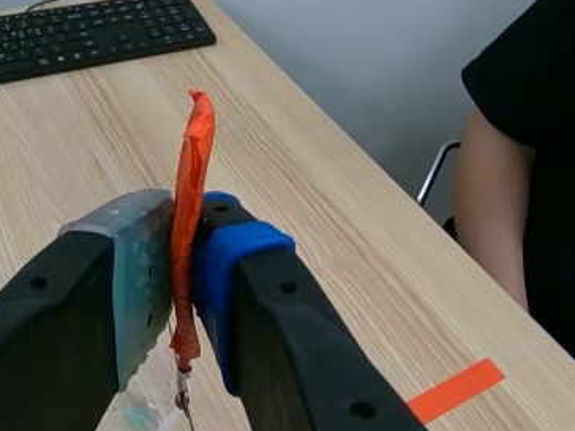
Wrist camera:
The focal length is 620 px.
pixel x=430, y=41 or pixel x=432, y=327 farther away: pixel x=430, y=41
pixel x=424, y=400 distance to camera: 0.470 metres
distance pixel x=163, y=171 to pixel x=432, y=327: 0.286 metres
